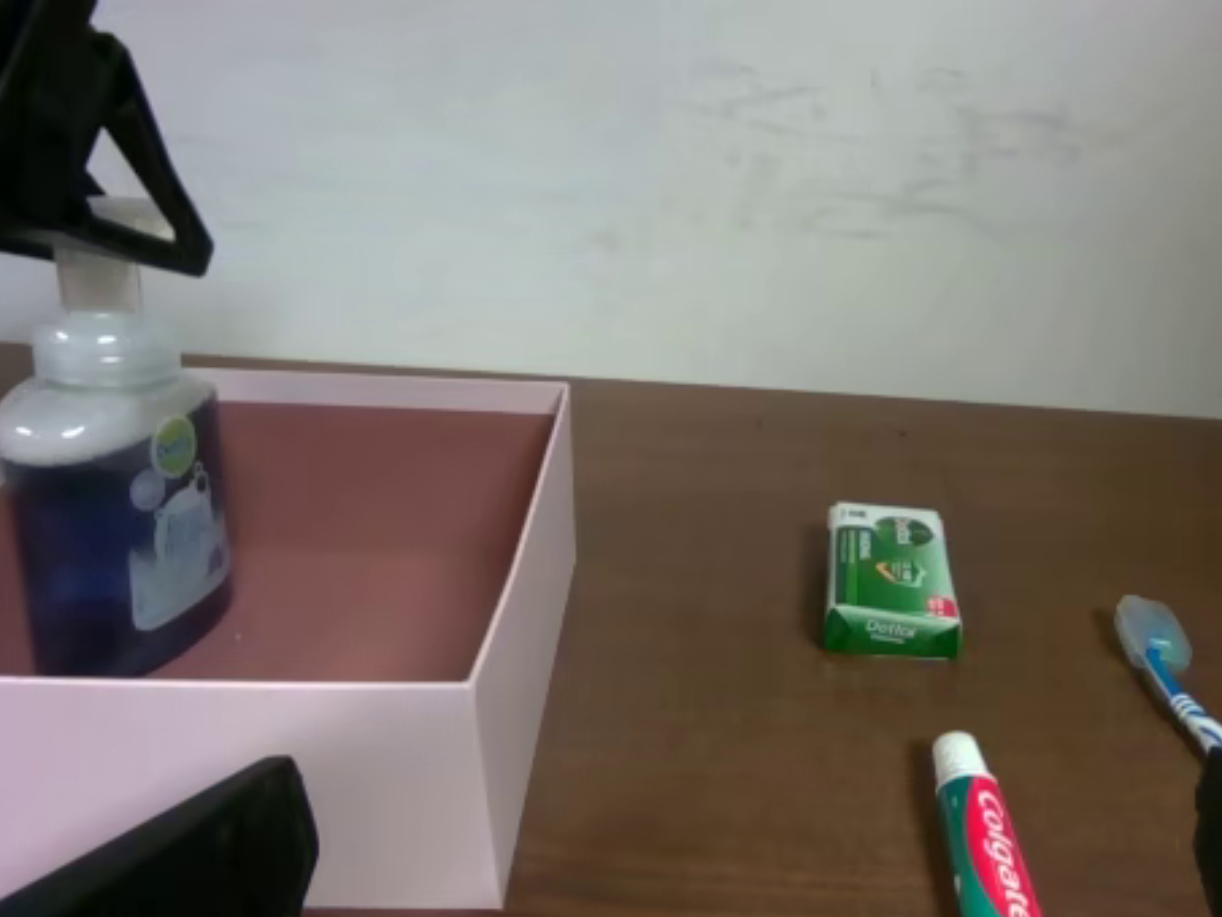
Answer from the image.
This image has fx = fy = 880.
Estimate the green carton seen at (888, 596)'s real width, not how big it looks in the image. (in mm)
~52 mm
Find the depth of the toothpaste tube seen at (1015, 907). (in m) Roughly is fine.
~0.25 m
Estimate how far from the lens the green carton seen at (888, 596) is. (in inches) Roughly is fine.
~15 in
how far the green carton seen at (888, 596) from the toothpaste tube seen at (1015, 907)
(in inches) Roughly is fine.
~6 in
